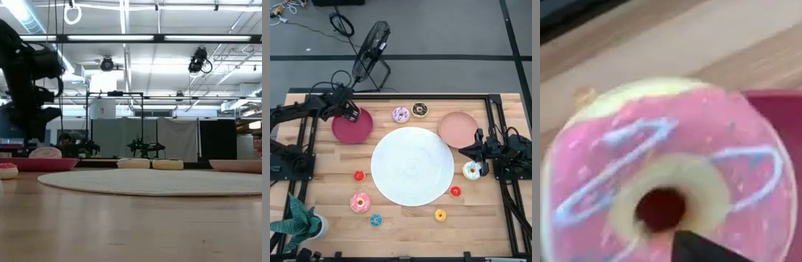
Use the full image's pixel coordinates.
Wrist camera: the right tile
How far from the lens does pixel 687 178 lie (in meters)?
0.139

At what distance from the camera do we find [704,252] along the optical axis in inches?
3.68

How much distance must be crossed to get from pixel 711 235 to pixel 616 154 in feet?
0.124

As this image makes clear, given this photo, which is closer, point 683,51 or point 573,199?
point 573,199

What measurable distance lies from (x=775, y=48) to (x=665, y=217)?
0.090 metres

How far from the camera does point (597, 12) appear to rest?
199mm

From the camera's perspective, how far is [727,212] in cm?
14.3

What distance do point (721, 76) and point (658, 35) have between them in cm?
3.0

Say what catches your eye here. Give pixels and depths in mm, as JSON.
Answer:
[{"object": "pink frosted donut", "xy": [663, 204], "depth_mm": 145}]

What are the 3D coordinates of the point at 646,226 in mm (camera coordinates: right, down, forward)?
(-7, 29, 142)

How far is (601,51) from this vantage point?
196 millimetres

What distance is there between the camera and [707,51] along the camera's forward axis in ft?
0.653

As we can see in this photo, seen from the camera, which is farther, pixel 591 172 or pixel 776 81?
pixel 776 81

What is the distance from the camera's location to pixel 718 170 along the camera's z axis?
14.0 cm

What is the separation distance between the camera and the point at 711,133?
137 millimetres

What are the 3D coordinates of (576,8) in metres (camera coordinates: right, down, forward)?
(-0.038, -0.049, 0.190)

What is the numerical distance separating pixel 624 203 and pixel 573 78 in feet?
0.249
